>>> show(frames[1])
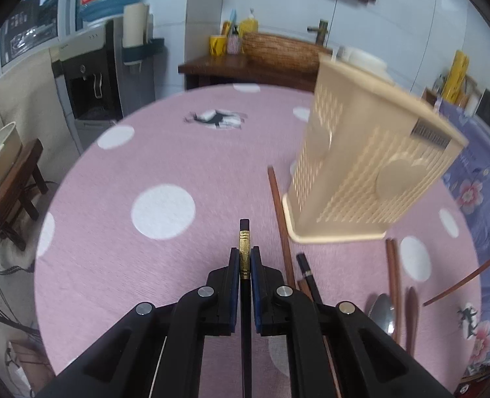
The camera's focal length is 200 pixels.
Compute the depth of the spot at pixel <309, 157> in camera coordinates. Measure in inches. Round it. 6 inches
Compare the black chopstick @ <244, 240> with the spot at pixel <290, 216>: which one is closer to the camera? the black chopstick @ <244, 240>
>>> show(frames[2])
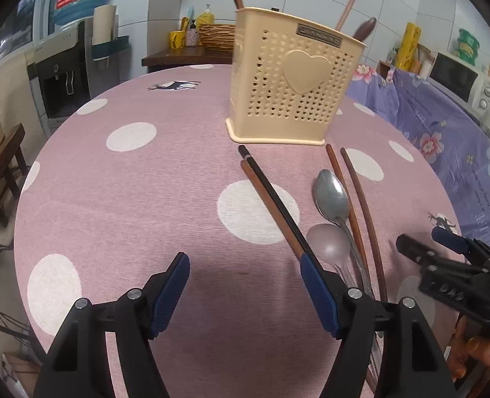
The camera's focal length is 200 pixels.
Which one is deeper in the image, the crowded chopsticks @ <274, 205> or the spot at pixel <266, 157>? the spot at pixel <266, 157>
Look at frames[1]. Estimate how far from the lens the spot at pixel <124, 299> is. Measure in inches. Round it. 5 inches
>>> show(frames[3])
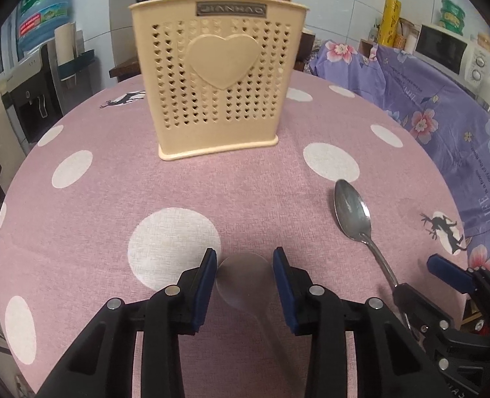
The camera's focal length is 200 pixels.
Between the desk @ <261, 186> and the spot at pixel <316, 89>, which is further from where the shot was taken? the spot at pixel <316, 89>
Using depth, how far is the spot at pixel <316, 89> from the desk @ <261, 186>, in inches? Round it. 14 inches
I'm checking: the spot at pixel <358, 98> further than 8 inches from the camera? yep
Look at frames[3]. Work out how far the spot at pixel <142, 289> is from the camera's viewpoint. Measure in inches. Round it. 4 inches
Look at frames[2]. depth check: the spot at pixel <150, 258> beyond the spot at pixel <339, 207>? nope
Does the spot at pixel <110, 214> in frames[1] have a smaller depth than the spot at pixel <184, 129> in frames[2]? yep
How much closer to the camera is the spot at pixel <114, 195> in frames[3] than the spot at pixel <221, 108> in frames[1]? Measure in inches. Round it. 8 inches
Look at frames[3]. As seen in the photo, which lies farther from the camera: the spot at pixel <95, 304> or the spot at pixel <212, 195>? the spot at pixel <212, 195>
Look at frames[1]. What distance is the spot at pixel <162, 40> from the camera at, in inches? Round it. 22 inches
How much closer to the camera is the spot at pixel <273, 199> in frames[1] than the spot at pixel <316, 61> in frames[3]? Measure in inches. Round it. 15 inches
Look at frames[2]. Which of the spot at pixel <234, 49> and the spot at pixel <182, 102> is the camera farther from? the spot at pixel <182, 102>
